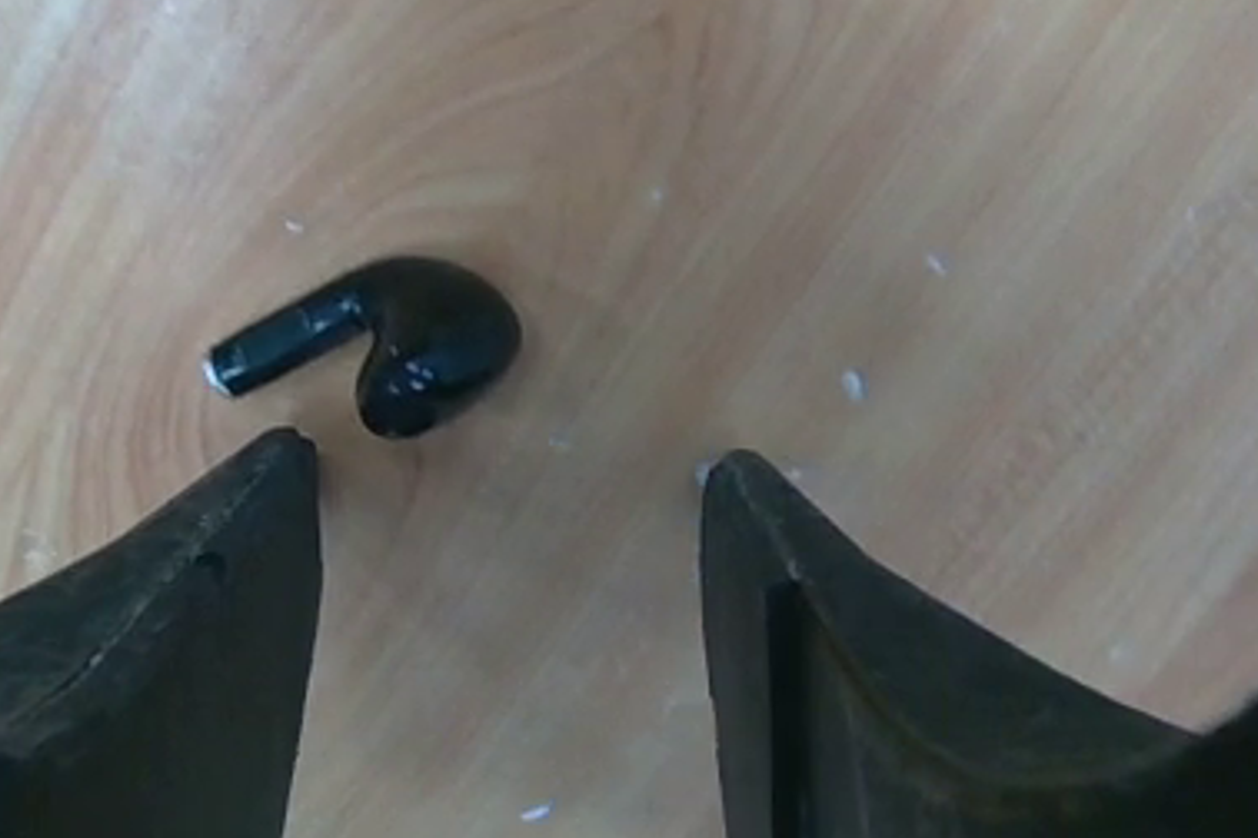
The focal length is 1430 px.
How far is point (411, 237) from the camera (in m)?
0.14
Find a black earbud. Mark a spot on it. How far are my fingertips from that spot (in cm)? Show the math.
Where the fingertips would meet: at (504, 477), depth ≈ 14.9 cm
Black earbud: at (434, 314), depth ≈ 14.0 cm
Ahead = object depth - fingertip depth = 14.0 - 14.9 = -0.9 cm
Right of the fingertips ≈ -0.6 cm
Down from the fingertips ≈ -1.7 cm
Straight-line distance = √(ahead² + right² + down²) = √((-0.9)² + (-0.6)² + (-1.7)²) = 2.0 cm
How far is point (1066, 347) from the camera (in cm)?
14.6
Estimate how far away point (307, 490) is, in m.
0.15
